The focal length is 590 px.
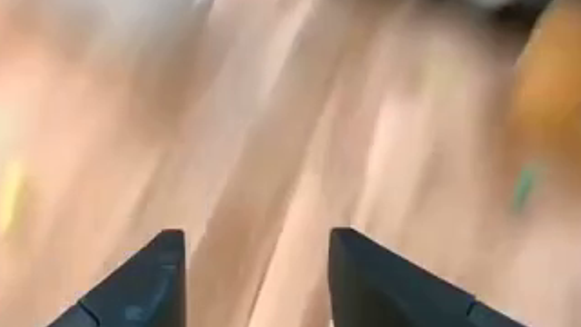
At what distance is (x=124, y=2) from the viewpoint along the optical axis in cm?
39.5

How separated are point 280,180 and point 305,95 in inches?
4.11

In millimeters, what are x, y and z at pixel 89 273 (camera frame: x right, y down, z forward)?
(-110, 60, 312)

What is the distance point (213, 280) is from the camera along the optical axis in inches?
13.42

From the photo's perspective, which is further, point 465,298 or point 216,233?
point 216,233

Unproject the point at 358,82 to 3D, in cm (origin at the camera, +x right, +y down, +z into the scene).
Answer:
(5.8, -7.1, 53.2)

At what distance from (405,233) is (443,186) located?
7.2cm

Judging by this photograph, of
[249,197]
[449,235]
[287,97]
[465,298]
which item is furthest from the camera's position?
[287,97]

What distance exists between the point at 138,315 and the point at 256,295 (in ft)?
0.929

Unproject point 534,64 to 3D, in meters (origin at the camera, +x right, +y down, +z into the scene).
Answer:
(0.204, -0.084, 0.527)

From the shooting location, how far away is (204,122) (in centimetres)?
42.4

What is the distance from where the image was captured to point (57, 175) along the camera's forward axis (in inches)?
13.55

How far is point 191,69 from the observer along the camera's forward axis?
458 millimetres

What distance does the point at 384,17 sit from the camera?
632mm

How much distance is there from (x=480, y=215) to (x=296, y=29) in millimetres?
229

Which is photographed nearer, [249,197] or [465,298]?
[465,298]

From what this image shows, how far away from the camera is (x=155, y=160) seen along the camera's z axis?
38.3 centimetres

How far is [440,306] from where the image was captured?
7.7 centimetres

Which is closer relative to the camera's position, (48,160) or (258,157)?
(48,160)

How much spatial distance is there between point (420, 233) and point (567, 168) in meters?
0.204

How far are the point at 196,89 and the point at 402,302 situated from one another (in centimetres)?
38.3

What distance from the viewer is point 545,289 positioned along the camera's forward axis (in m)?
0.443

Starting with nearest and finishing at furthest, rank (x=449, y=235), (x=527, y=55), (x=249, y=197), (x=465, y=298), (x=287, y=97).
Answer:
(x=465, y=298), (x=249, y=197), (x=449, y=235), (x=287, y=97), (x=527, y=55)
